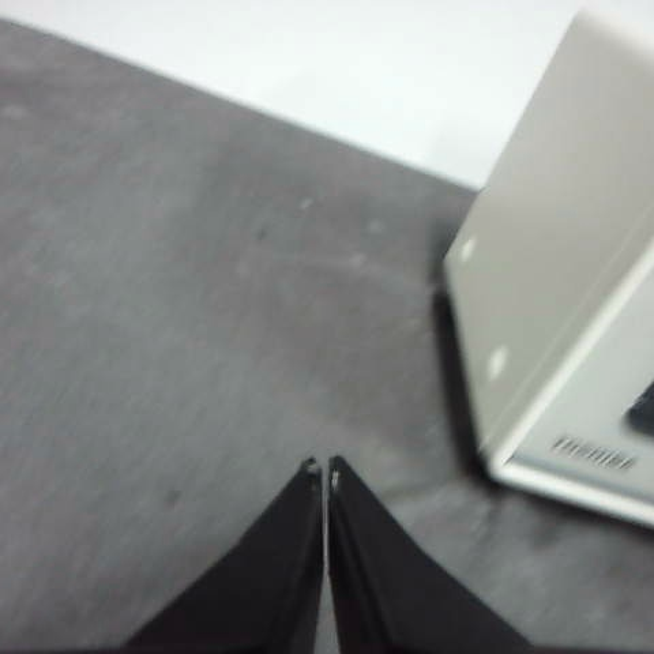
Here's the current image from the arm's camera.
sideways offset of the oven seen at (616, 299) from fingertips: right by 11.0 cm
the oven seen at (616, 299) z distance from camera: 23.8 cm
